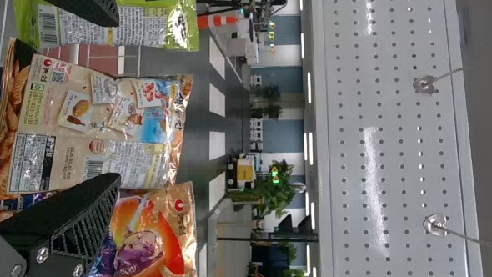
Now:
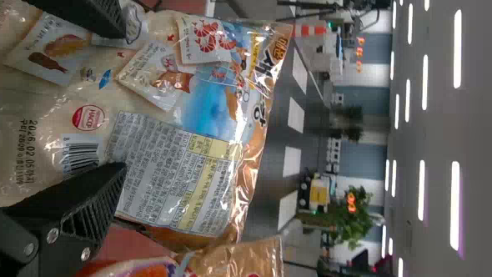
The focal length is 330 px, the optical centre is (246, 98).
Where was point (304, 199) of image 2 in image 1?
[232, 179]
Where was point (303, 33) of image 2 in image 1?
[216, 24]
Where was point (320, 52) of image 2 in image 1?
[235, 38]
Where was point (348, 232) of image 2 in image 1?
[274, 202]
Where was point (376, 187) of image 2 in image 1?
[296, 158]
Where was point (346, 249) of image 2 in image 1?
[274, 217]
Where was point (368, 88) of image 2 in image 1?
[283, 67]
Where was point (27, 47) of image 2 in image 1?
[65, 112]
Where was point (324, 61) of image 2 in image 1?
[240, 46]
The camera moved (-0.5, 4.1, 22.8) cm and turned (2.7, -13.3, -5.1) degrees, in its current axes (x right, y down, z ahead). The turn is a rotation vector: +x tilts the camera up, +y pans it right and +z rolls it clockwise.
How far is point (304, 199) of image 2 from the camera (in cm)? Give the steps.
In image 1: (232, 179)
Lens distortion: small
Without the rotation = (232, 179) rotated by (-2.7, 13.3, 5.1) degrees = (301, 199)
Shift in x = 301 − 304 = -3 px, too small to triangulate
Depth ≈ 634.7 cm
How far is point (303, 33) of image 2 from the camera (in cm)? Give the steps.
In image 1: (216, 24)
Lens distortion: small
Without the rotation = (216, 24) rotated by (-2.7, 13.3, 5.1) degrees = (299, 41)
Shift in y = 41 − 33 = 8 px, too small to triangulate
Depth ≈ 392.4 cm
